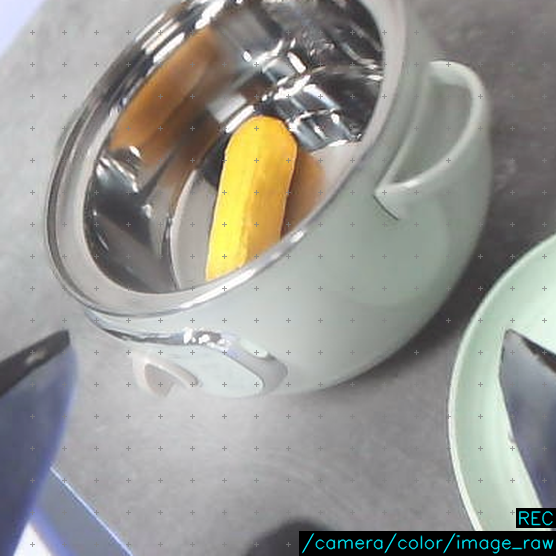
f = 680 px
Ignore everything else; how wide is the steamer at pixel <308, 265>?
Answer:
It's about 0.210 metres across.
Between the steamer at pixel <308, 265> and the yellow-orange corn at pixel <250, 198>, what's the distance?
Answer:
0.104 metres
